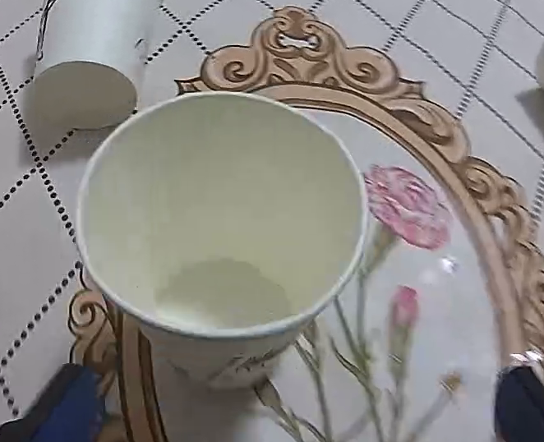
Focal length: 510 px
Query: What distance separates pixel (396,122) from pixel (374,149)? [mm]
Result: 26 mm
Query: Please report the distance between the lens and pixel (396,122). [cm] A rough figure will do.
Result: 27 cm
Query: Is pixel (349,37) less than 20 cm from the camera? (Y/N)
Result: N
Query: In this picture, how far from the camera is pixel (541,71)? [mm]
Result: 273 mm
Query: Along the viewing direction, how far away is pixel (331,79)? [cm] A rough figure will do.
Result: 28 cm
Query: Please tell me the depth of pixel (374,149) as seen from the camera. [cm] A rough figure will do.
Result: 25 cm
